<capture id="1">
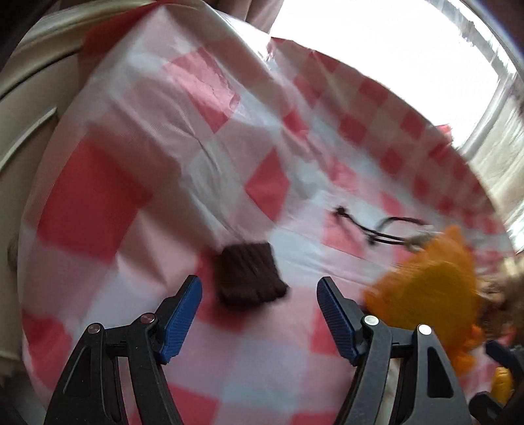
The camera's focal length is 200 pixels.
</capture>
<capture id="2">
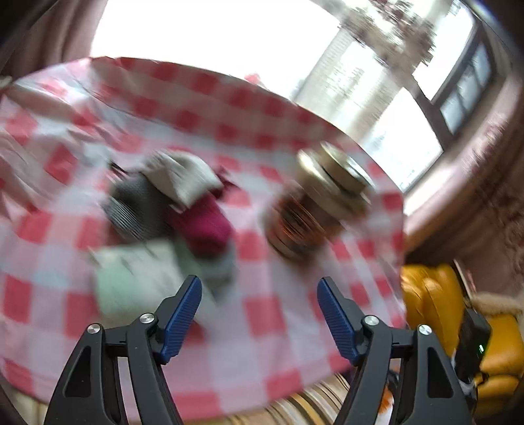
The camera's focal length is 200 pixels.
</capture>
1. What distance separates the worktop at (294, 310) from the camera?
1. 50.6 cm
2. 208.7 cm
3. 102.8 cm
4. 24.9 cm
4
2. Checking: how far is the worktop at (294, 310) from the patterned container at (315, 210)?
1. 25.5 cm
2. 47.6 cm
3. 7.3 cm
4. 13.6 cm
4
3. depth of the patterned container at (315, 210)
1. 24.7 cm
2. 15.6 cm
1
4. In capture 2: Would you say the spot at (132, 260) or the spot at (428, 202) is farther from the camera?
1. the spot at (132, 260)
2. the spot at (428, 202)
2
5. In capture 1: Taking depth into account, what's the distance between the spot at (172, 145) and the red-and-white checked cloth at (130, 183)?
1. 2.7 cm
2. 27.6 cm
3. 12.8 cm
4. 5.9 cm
1
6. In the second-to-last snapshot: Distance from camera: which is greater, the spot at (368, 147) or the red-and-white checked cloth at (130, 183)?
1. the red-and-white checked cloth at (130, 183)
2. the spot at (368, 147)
2
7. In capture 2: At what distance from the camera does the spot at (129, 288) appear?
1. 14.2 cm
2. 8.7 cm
1
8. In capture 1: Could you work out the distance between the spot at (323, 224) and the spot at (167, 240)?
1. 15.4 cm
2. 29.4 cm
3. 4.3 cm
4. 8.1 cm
1
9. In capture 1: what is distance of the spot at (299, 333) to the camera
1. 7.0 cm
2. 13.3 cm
2
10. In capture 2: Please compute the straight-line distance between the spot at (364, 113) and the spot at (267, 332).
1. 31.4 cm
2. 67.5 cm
2
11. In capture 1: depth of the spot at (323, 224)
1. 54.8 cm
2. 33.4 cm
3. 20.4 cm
3
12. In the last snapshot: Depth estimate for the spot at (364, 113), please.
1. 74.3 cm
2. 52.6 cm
2
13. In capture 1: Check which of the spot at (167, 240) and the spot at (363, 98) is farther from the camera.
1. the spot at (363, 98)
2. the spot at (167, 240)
1
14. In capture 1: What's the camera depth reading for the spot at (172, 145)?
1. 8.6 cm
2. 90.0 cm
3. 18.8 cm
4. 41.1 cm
1
